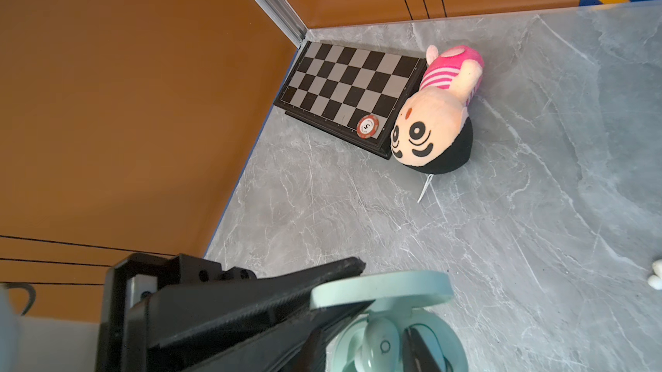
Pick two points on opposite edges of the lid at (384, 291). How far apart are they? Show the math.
Real size ≈ 5.4 cm
Endpoints: (310, 299), (450, 285)
Size in the image = √((450 - 310)² + (299 - 285)²) = 141 px
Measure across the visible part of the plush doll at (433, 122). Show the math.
Real size ≈ 15.7 cm
Endpoints: (426, 172), (444, 52)
Size in the image = √((444 - 426)² + (172 - 52)²) = 121 px
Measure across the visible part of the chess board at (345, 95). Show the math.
Real size ≈ 16.5 cm
Endpoints: (330, 133), (364, 50)
Size in the image = √((364 - 330)² + (133 - 50)²) = 90 px
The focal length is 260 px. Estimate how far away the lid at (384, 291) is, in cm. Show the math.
Depth = focal length · real size / size in the image = 260 · 5.4 / 141 = 10.0 cm
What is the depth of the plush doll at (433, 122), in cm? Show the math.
Depth = focal length · real size / size in the image = 260 · 15.7 / 121 = 33.7 cm
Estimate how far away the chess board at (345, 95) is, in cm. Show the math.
Depth = focal length · real size / size in the image = 260 · 16.5 / 90 = 47.7 cm
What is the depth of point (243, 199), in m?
0.60
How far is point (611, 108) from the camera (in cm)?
31.0
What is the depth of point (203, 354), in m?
0.11
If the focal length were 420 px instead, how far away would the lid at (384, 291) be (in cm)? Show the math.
Depth = focal length · real size / size in the image = 420 · 5.4 / 141 = 16.1 cm
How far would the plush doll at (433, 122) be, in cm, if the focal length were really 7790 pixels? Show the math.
Depth = focal length · real size / size in the image = 7790 · 15.7 / 121 = 1010.8 cm
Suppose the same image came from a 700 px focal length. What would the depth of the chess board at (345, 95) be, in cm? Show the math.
Depth = focal length · real size / size in the image = 700 · 16.5 / 90 = 128.3 cm
